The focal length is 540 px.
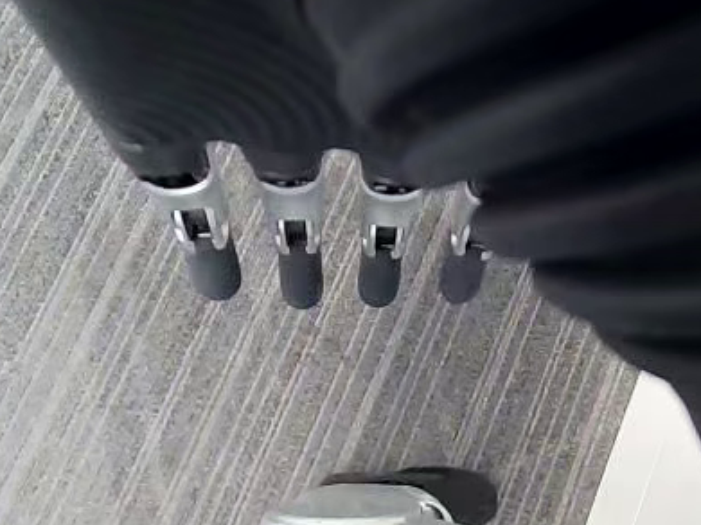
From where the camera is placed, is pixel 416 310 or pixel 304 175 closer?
pixel 304 175

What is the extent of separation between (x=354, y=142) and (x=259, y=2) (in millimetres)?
28

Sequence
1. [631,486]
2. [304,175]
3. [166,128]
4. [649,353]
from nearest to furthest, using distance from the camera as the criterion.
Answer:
[649,353], [166,128], [304,175], [631,486]

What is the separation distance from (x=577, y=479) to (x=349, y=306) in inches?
11.66

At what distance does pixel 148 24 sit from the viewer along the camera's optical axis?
0.073 m

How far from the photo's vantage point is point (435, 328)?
0.552 meters

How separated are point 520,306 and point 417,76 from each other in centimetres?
52.0

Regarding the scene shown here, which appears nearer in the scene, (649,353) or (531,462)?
(649,353)

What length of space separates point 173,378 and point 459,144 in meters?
0.533

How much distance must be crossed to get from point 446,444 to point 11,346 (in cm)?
43.8

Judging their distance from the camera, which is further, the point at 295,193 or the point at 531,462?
the point at 531,462

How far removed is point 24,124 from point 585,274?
646 millimetres

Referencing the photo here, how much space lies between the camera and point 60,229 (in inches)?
22.73

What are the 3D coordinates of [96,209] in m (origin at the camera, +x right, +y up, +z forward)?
(-0.249, 0.050, 0.580)

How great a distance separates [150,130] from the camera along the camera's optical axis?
96mm

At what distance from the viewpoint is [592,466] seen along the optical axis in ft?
1.720

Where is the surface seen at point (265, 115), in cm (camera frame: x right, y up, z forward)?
(-1.3, 2.3, 9.0)

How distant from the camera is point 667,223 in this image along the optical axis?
6.0 cm

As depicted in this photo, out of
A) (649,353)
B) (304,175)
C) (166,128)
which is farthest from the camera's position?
(304,175)

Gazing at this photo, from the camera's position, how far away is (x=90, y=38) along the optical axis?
76 mm

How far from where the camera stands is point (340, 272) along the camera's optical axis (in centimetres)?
56.4

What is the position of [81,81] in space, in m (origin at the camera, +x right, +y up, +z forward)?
(-0.039, 0.026, 0.088)

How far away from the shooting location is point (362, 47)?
0.068m
